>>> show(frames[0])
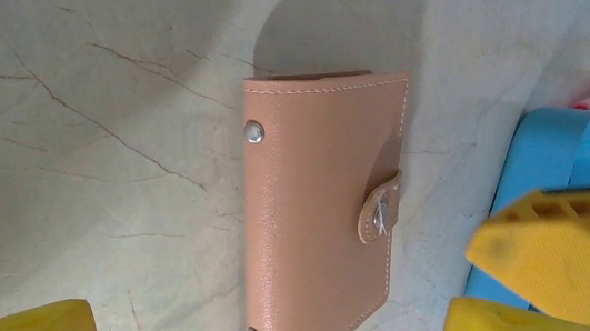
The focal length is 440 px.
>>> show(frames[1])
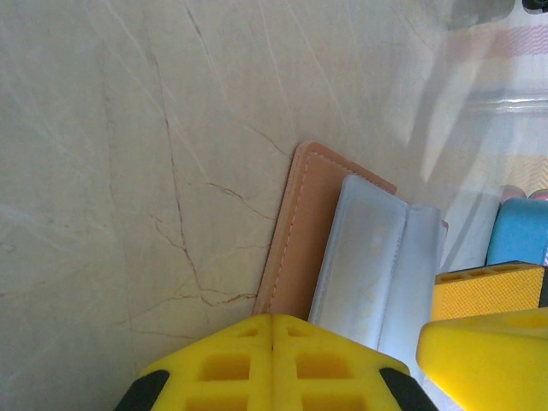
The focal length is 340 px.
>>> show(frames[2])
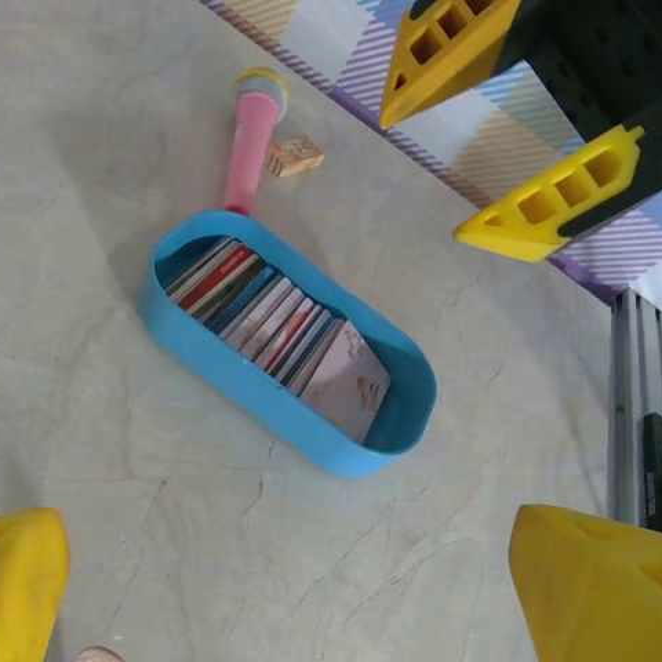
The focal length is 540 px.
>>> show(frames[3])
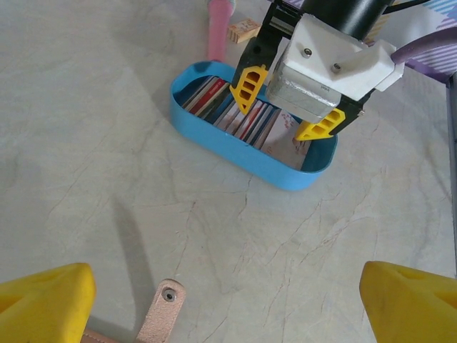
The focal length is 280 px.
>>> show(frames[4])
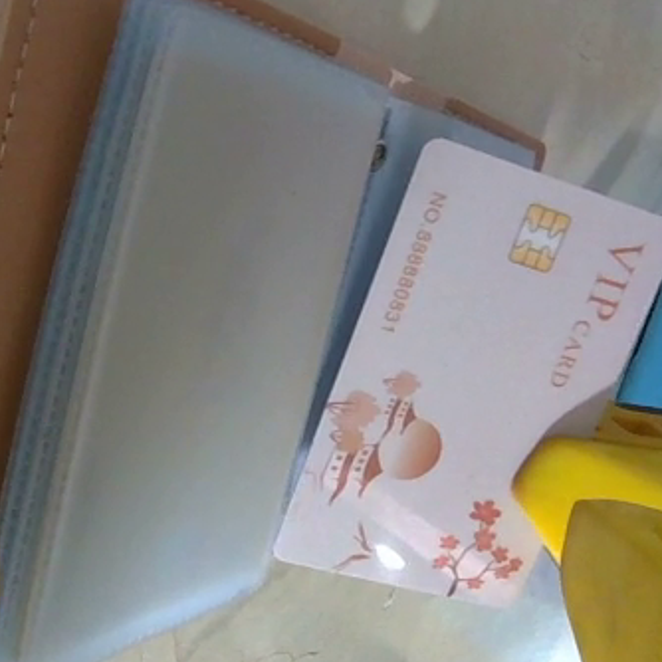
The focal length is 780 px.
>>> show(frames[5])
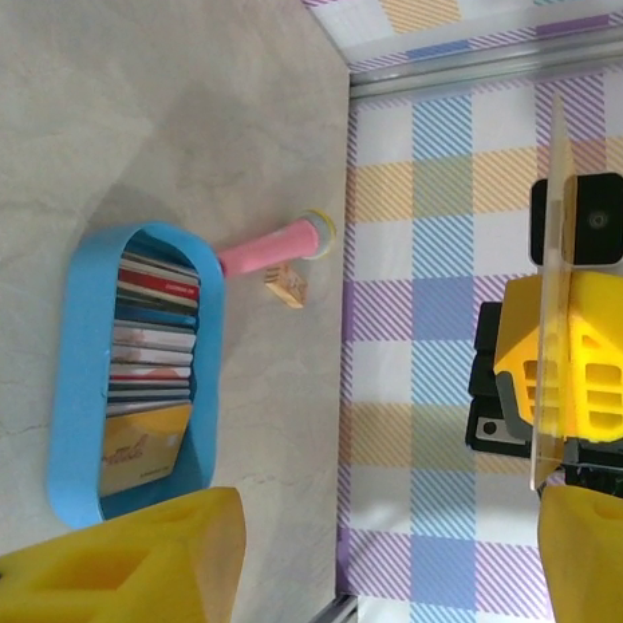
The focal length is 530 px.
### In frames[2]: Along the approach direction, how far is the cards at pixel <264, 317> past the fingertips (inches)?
9.4 inches

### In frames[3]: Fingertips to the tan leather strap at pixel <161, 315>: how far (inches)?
5.7 inches

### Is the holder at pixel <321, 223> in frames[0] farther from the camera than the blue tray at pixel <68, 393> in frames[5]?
No

